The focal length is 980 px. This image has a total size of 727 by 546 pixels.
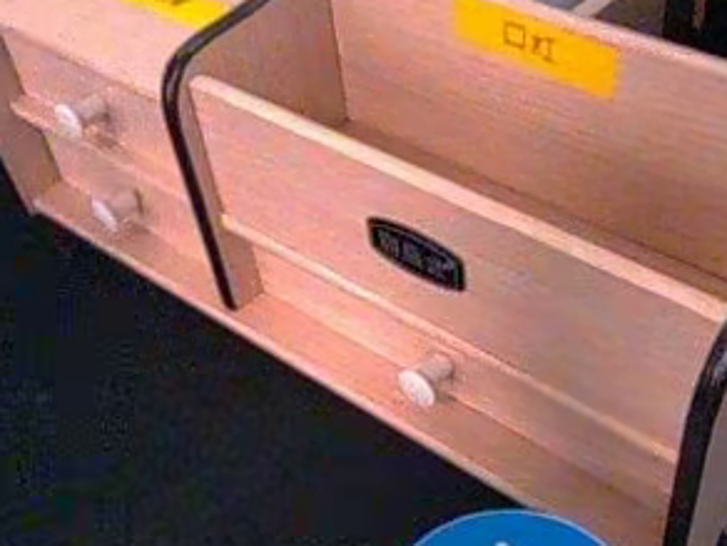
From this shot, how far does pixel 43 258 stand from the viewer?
36.5cm

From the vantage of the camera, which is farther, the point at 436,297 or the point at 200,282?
the point at 200,282

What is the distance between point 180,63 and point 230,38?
17 millimetres

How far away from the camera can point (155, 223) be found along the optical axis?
0.347 m

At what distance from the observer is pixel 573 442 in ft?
0.824

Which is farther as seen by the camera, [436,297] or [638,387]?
[436,297]

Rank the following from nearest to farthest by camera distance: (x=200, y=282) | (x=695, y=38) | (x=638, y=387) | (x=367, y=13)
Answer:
(x=638, y=387) < (x=695, y=38) < (x=367, y=13) < (x=200, y=282)

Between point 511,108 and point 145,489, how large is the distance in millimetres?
150

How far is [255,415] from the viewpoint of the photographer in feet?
0.981

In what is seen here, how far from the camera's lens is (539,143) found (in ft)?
0.892

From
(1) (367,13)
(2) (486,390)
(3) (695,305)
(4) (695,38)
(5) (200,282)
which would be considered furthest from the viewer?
(5) (200,282)

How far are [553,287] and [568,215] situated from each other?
72 mm

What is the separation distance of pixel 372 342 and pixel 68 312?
0.371ft

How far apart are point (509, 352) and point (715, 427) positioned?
0.066 metres

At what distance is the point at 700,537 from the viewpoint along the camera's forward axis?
0.720 feet

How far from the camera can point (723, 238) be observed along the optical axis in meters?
0.246

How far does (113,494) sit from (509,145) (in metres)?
0.151

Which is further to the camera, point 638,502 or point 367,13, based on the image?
point 367,13

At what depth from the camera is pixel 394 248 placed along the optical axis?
24.6 cm

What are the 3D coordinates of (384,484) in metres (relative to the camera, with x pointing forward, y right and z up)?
(0.274, 0.006, -0.060)

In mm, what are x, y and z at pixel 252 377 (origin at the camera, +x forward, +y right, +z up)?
(310, -34, -33)

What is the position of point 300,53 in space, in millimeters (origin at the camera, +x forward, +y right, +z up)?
(298, -18, 65)

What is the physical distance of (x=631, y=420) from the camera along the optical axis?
0.723ft
